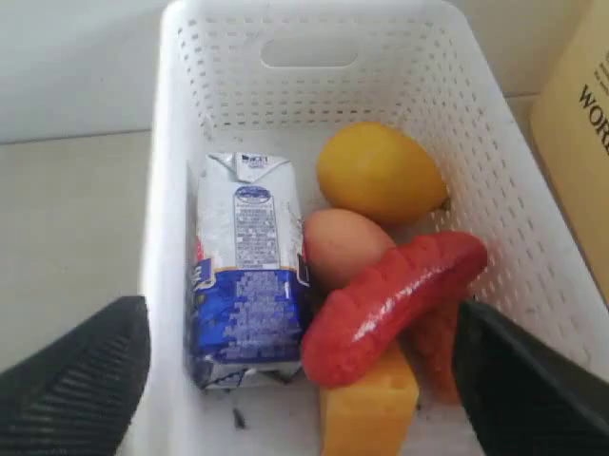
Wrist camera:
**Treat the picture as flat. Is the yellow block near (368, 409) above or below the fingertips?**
below

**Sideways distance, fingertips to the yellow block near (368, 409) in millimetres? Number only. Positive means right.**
+22

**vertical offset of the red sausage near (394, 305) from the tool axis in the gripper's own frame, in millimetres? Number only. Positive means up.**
-24

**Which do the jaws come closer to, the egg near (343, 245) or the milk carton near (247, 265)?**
milk carton

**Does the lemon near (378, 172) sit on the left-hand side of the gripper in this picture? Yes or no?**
no

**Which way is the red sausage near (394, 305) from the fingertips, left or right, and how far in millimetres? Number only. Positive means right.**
+32

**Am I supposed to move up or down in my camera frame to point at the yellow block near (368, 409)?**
down

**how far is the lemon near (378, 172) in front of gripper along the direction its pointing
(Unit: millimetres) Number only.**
117

